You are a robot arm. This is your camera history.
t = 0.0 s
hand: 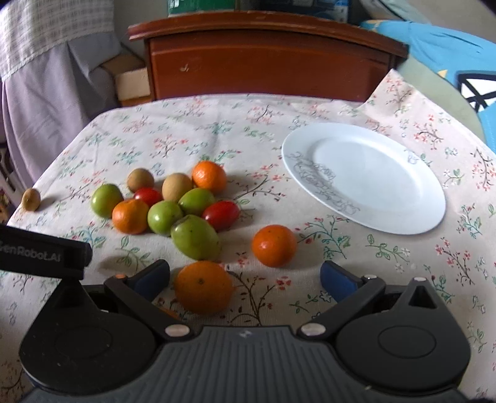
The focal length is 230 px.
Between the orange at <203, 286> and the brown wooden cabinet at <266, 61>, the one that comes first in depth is the orange.
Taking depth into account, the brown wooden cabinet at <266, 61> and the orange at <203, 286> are 36.7 cm apart.
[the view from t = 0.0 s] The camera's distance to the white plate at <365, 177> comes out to 23.2 cm.
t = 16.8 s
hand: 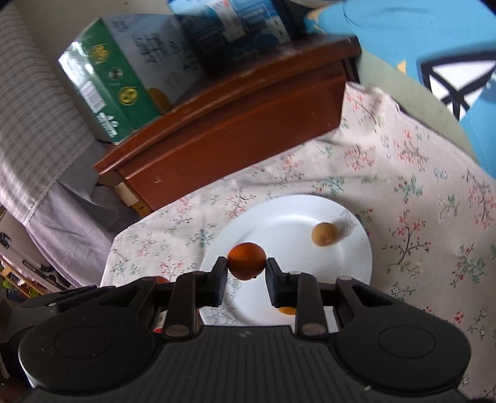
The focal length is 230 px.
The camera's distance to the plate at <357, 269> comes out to 20.4 cm.
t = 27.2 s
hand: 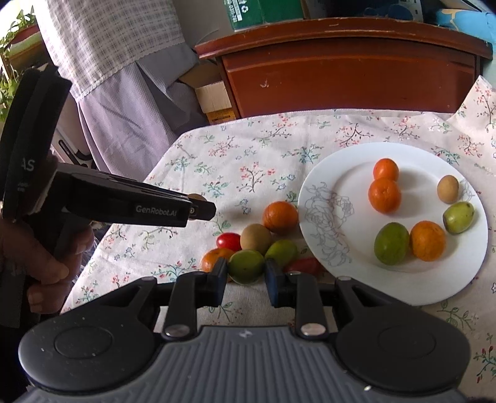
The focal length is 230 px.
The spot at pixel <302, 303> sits 7.2 cm from the camera.
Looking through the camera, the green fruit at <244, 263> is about 13.6 cm away.
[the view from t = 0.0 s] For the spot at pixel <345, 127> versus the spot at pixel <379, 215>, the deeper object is the spot at pixel <345, 127>.
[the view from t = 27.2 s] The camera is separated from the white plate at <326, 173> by 24.5 cm.
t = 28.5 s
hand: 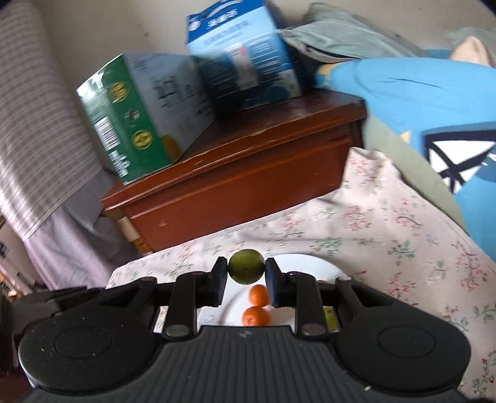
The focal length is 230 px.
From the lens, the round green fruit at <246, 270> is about 13.5 cm away.
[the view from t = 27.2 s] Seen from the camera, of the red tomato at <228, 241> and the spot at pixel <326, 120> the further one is the spot at pixel <326, 120>.
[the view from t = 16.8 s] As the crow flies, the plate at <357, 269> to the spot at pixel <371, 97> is 22.6 cm.
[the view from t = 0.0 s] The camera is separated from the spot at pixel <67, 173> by 24.7 cm.
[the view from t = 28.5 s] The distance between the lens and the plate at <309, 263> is 29.9 cm.
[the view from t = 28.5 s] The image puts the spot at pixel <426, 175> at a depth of 19.5 cm.
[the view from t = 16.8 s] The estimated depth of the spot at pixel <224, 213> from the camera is 37.1 cm.
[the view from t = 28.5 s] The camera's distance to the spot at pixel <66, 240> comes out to 50.3 cm.
